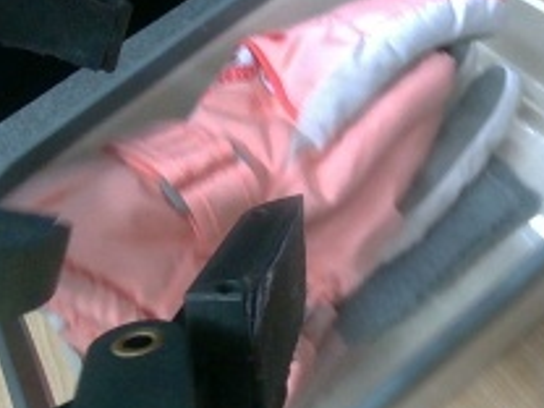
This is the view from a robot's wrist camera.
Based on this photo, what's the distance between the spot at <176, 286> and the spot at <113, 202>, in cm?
2.7 centimeters
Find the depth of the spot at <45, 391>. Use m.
0.221 meters
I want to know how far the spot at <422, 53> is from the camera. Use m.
0.201 meters
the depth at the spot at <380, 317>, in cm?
24.5 centimeters
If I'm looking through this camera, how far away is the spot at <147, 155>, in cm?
16.5 centimeters
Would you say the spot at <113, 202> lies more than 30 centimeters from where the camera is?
Nope
